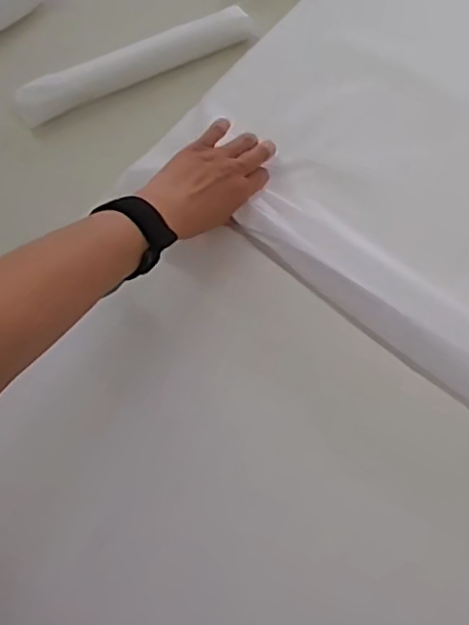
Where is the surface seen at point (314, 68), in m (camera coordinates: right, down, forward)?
(0.095, -0.301, 0.653)

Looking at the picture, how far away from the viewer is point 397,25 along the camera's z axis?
670mm

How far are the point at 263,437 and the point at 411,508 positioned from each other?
142 mm

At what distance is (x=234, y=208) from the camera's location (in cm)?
57.1

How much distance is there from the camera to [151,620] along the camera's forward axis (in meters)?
0.526

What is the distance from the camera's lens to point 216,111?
2.074ft

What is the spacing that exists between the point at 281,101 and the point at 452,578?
0.491 metres

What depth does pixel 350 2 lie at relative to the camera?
0.680 meters

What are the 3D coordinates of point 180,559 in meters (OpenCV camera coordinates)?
(-0.034, 0.180, 0.534)

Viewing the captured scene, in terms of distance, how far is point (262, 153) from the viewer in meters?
0.570

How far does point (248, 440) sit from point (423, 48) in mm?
509

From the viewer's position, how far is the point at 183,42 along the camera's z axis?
678mm

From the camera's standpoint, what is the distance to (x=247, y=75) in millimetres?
651

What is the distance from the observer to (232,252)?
57.3cm

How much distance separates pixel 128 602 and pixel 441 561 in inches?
9.71

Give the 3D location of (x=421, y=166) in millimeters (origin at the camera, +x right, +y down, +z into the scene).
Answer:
(211, -166, 608)
